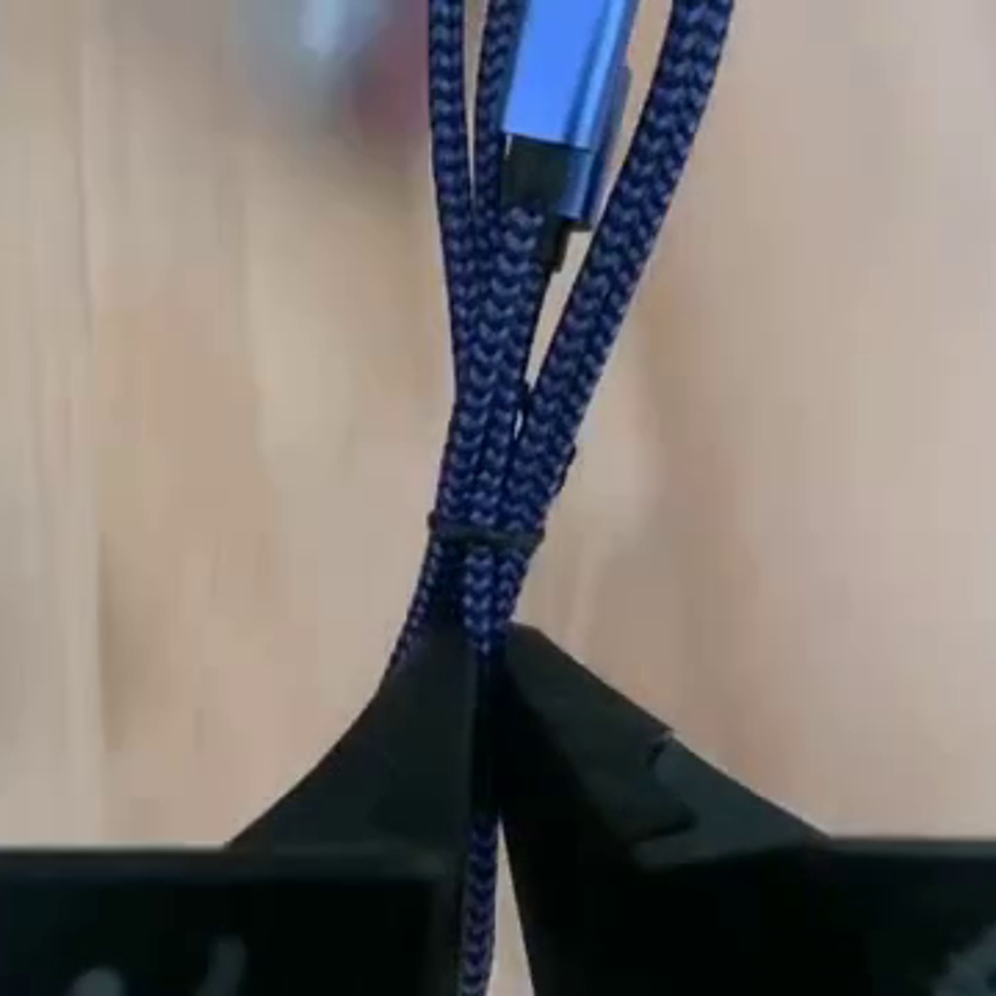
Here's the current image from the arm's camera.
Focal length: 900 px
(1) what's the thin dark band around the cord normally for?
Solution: It keeps the folded cord bundled together so it doesn't come loose or tangle.
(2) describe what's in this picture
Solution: A bundled dark blue braided cable with shiny blue connectors is tied with a thin dark band between two black gripper fingers, over a light wood-look surface.
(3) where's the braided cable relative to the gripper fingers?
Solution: The lower part of the braided cable is between the two gripper fingers.
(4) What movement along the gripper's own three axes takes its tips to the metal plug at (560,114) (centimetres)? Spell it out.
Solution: Right by one centimetre, then up by six centimetres, then forward by zero centimetres.
